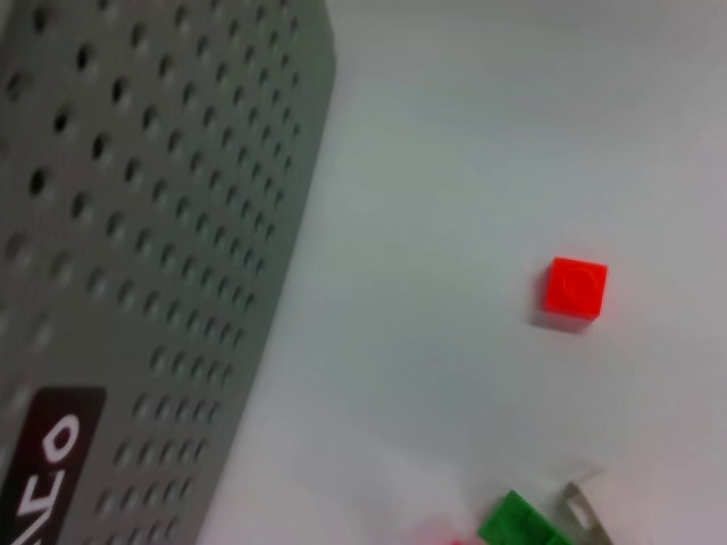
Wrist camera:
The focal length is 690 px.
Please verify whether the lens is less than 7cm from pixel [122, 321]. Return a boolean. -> False
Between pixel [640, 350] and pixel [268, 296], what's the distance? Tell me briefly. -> About 11.1cm apart.
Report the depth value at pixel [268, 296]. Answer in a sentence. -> Pixel [268, 296] sits about 20.4cm away.
